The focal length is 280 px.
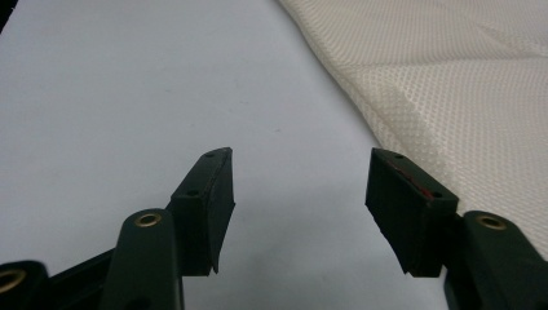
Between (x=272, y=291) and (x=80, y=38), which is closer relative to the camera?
(x=272, y=291)

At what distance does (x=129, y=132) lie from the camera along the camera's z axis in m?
0.165

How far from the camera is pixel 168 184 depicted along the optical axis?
144mm

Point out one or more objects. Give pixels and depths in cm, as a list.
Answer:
- bag (465,83): 20.3 cm

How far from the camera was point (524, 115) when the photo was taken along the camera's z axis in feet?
0.649

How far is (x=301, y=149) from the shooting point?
166 mm

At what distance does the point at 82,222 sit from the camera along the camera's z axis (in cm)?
12.8

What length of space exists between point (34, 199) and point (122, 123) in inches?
2.30

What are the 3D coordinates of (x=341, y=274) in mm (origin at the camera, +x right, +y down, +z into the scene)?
(30, 52, 122)

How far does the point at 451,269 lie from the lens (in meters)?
0.068

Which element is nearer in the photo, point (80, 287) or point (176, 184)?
point (80, 287)

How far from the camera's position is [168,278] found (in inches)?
2.01

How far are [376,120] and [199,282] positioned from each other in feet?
0.453

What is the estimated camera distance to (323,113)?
188 mm

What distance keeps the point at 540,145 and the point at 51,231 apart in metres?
0.283

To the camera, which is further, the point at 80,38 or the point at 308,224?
the point at 80,38

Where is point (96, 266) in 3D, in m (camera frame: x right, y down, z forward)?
(-0.041, 0.025, 0.063)

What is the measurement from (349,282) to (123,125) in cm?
15.0
